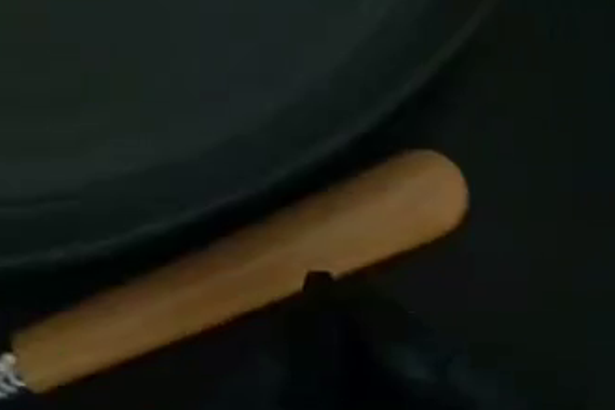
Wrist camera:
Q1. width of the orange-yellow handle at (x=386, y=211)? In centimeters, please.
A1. 1.5 centimeters

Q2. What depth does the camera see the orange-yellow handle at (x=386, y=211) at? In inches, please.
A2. 4.8 inches

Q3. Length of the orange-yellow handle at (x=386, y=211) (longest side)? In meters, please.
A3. 0.097 meters

